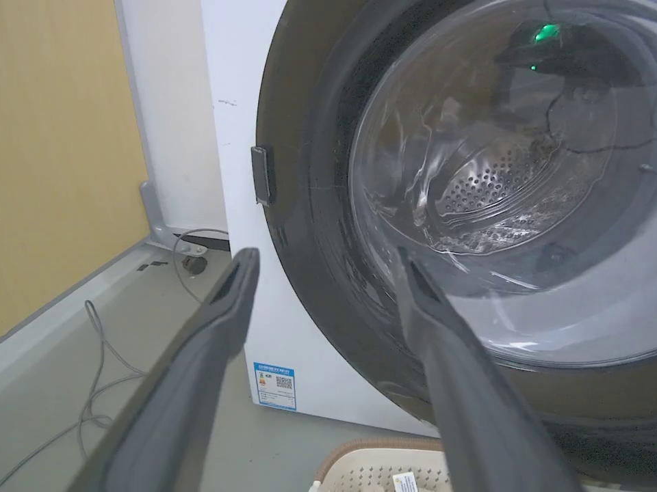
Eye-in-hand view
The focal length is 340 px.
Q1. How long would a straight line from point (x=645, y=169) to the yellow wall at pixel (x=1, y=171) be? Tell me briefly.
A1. 1.012 metres

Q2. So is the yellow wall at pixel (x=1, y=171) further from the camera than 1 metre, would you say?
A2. No

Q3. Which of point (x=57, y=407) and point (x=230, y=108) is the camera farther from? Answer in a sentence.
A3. The farther one is point (x=57, y=407).

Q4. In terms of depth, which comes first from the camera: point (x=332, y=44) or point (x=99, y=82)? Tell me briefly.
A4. Looks like point (x=332, y=44).

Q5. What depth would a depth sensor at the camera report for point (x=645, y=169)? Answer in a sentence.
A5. Its depth is about 0.310 metres.

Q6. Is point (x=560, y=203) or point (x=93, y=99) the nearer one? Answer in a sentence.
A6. I'd say point (x=560, y=203).

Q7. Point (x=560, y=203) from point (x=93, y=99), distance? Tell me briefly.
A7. Straight line: 0.983 metres.

